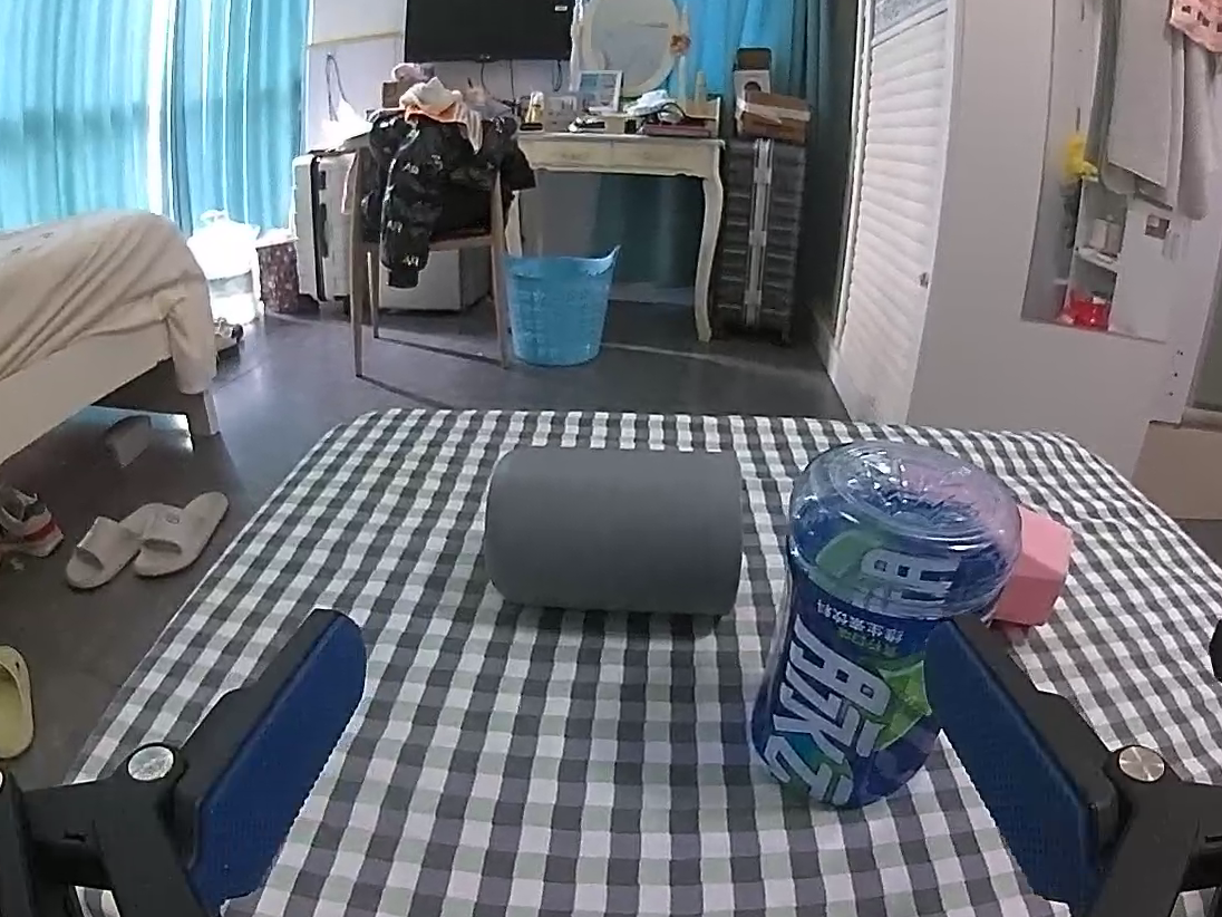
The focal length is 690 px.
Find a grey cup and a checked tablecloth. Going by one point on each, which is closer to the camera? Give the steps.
Grey cup: at (613, 531), depth ≈ 26.2 cm
Checked tablecloth: at (580, 832), depth ≈ 18.9 cm
Comparison: 18.9 < 26.2
Closer: checked tablecloth
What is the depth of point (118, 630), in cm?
84.3
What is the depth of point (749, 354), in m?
2.28
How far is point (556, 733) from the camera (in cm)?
22.7
